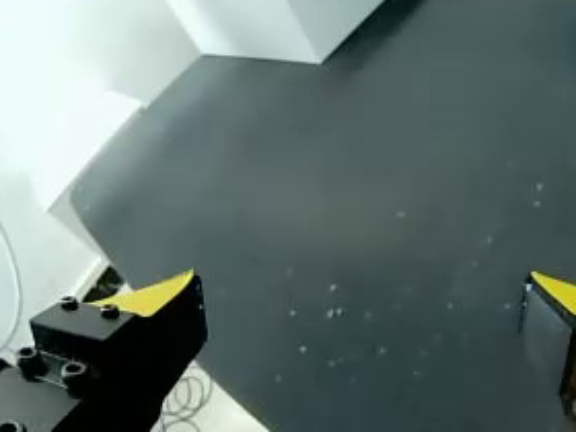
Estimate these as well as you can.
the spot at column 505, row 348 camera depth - 25 cm
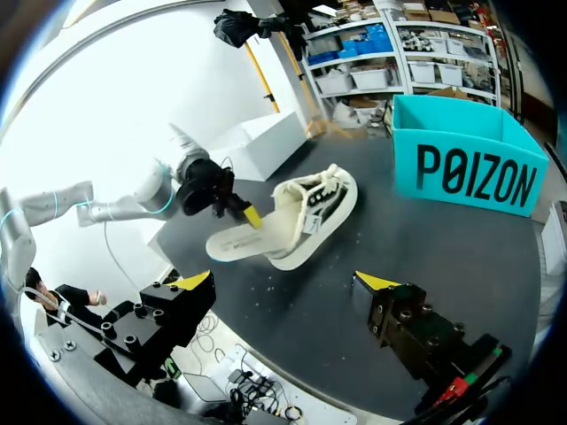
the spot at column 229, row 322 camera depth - 29 cm
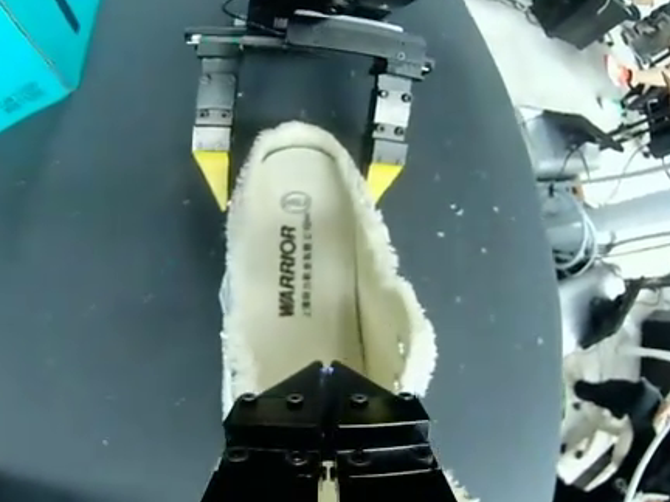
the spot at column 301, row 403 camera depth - 8 cm
